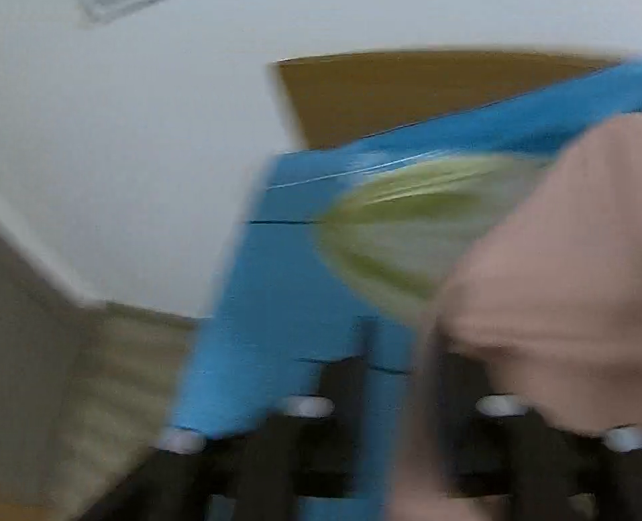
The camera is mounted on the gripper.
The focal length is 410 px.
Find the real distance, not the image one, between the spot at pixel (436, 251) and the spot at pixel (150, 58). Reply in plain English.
Taking depth into account, the spot at pixel (436, 251) and the spot at pixel (150, 58) are 39.0 centimetres apart.
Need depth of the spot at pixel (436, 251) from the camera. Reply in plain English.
The spot at pixel (436, 251) appears at a camera distance of 22.3 centimetres.
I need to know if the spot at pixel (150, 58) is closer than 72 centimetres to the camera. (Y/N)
Y
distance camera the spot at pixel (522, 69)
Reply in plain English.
The distance from the camera to the spot at pixel (522, 69) is 28.0 centimetres.
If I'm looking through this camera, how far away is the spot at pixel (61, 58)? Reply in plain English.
From where the picture was taken, the spot at pixel (61, 58) is about 43.8 centimetres away.
